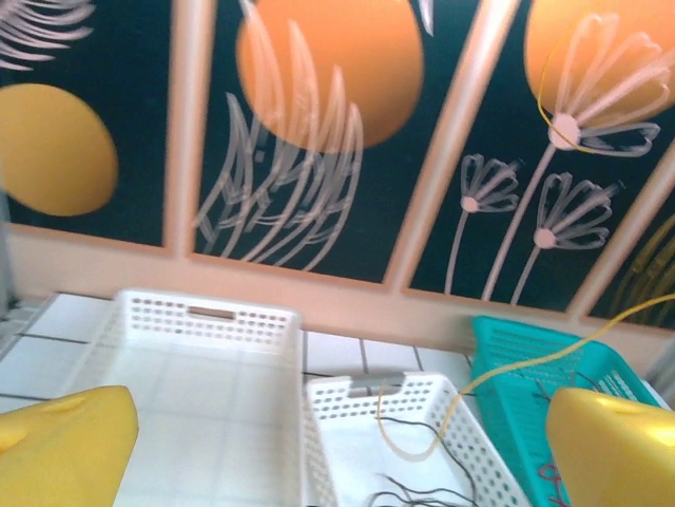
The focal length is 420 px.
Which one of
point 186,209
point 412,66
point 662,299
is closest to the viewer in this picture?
point 412,66

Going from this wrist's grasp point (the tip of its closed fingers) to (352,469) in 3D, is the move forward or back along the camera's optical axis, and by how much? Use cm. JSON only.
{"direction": "forward", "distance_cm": 41.8}

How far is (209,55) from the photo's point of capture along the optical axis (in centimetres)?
50.4

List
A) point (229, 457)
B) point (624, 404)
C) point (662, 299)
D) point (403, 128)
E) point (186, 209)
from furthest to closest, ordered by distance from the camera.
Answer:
point (662, 299)
point (186, 209)
point (403, 128)
point (229, 457)
point (624, 404)

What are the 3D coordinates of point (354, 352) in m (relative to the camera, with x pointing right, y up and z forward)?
(0.033, -0.161, 0.701)

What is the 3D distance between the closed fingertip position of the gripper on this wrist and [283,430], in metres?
0.486

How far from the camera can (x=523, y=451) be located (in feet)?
1.531

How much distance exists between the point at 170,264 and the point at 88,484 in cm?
60.8

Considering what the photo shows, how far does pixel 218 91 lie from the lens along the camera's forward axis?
20.69 inches

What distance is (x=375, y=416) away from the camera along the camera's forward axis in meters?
0.579

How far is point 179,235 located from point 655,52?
2.276ft

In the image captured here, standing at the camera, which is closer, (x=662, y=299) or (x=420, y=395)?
(x=420, y=395)

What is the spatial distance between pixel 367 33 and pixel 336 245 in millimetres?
295

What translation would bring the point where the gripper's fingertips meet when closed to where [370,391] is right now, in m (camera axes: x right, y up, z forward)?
(0.046, -0.146, 0.462)

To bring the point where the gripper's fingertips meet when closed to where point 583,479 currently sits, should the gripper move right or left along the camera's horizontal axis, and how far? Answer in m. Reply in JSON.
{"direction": "right", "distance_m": 0.048}

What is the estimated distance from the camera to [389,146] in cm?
57.6

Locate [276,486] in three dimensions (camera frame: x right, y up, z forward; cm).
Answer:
(-6.7, -26.2, 47.1)

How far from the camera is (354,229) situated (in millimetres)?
638

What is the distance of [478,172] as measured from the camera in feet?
1.984

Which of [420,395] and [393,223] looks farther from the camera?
[393,223]

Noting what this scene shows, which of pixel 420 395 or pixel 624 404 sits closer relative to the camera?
pixel 624 404

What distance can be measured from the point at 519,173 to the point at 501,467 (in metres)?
0.395

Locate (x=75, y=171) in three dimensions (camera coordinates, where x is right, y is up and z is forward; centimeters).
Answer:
(-35.5, 11.5, 56.4)

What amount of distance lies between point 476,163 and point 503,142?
46 millimetres

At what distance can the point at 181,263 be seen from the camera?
64.8cm

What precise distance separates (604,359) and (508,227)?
0.283 meters

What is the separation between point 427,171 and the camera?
1.966ft
